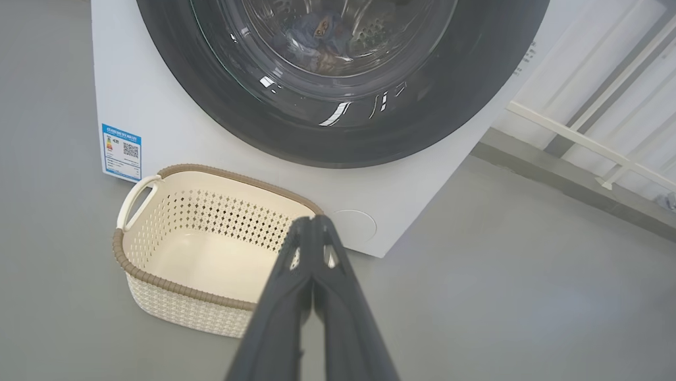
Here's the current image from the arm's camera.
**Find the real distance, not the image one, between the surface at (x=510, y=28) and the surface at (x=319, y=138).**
Around 26.8 cm

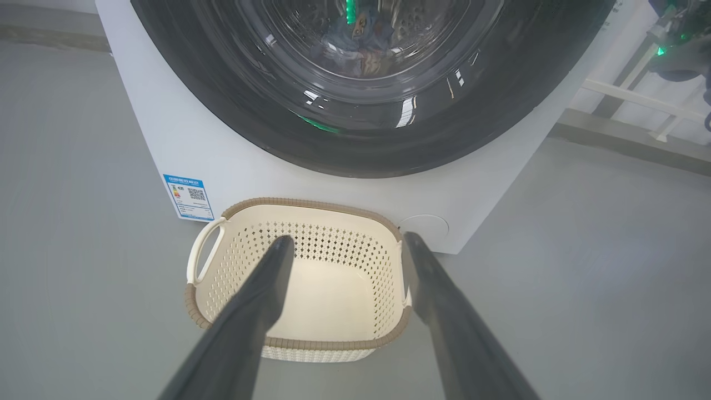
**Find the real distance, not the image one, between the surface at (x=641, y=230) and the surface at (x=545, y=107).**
Around 79.2 cm

